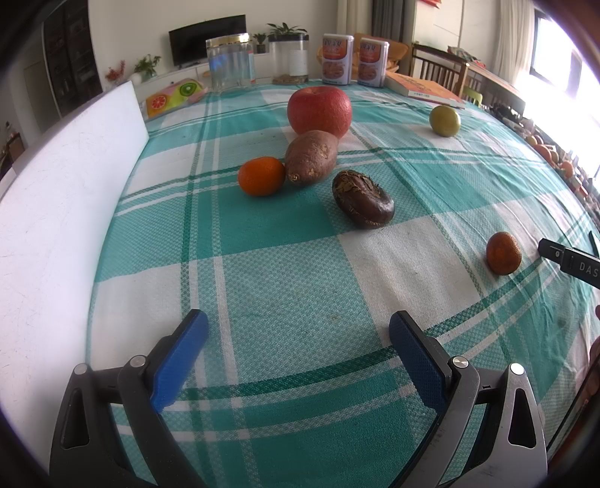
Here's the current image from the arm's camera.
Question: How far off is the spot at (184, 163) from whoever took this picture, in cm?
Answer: The spot at (184, 163) sits about 20.8 cm away.

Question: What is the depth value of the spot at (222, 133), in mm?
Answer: It's 245 mm away.

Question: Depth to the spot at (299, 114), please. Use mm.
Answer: Looks like 194 mm.

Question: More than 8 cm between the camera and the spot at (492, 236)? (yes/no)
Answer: yes

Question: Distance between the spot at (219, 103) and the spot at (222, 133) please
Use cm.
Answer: Roughly 14.8 cm in a straight line.

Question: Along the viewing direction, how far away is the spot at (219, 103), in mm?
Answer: It's 329 mm away.

